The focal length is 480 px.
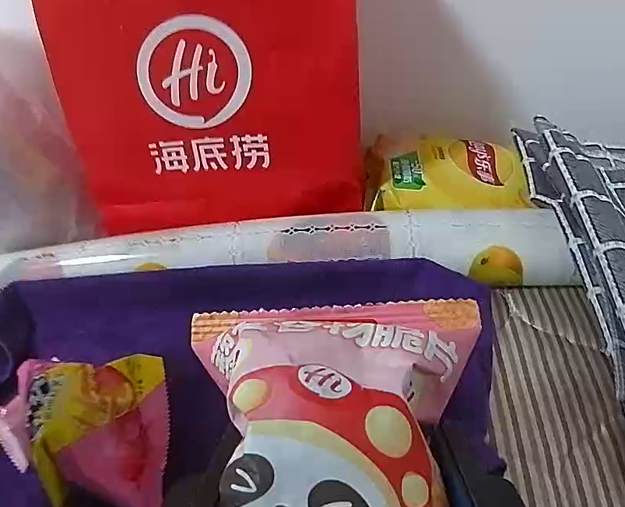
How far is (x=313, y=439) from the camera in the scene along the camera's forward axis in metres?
0.081

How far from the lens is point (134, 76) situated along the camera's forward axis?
309mm

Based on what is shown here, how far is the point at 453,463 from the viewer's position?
0.301ft

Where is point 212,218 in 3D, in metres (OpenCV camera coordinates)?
(-0.079, -0.028, 0.377)

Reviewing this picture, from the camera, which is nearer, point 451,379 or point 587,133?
point 451,379

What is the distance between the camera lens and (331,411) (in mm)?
86

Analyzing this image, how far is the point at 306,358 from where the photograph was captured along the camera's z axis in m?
0.100

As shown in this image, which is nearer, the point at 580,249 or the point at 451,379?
the point at 451,379

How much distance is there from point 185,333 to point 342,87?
7.69 inches

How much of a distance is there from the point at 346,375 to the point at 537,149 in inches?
14.39

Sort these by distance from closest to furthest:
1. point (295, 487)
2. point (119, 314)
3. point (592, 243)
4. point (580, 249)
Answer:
point (295, 487) → point (592, 243) → point (580, 249) → point (119, 314)

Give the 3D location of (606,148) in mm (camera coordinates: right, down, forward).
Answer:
(254, -100, 358)

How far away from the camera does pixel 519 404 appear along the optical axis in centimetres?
25.9

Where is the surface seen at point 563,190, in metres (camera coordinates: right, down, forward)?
(0.172, -0.048, 0.300)

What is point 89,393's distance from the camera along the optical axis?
21.4 centimetres

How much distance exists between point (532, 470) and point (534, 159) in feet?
0.884

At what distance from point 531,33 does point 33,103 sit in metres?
0.457

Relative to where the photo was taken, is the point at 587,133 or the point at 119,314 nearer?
the point at 119,314

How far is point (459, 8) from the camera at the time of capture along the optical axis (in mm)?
374

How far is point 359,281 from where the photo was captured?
1.035 ft

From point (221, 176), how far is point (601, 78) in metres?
0.371

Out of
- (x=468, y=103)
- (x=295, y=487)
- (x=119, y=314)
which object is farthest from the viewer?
(x=468, y=103)

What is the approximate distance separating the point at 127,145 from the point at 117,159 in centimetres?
1.6
